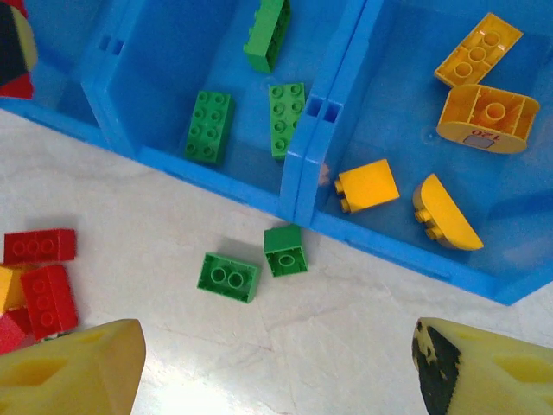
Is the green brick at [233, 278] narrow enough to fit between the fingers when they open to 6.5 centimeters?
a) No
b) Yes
b
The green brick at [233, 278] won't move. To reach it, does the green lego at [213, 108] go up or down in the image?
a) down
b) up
a
